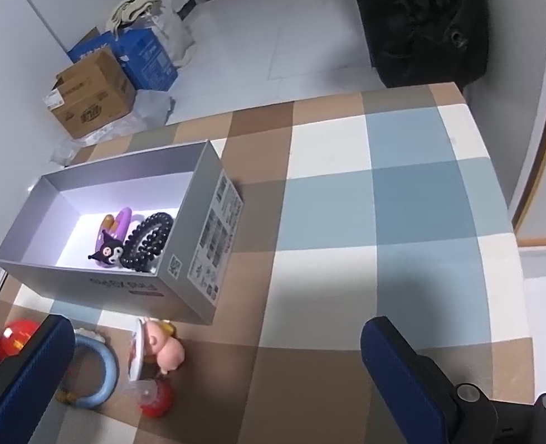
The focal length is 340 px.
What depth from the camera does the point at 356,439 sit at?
0.447 feet

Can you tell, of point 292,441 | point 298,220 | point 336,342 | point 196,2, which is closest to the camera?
point 292,441

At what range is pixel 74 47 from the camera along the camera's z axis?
1119mm

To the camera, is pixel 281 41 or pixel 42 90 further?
pixel 281 41

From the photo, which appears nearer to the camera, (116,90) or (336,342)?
(336,342)

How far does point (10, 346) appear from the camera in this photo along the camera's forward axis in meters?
0.145

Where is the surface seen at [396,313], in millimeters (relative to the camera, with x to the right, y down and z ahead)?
(66, 47, 169)

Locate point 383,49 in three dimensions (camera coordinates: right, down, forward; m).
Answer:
(0.161, -0.235, 0.419)

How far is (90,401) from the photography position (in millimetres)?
174

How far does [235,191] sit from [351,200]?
79 millimetres

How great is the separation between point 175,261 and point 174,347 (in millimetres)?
55

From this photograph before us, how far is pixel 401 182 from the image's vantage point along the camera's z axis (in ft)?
0.714

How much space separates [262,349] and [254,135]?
18.7cm

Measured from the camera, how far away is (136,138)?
35.9 centimetres

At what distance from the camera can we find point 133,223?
271 millimetres

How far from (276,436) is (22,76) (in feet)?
4.271

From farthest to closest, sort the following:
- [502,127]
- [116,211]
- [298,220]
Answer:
[502,127] → [116,211] → [298,220]

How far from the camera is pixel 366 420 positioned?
0.461ft

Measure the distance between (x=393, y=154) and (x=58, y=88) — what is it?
3.675ft

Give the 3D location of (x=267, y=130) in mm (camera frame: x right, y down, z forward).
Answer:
(-4, -80, 295)

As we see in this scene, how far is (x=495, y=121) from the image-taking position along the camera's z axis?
1.282 feet

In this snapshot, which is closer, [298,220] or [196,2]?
[298,220]

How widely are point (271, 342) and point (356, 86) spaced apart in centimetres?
97.0
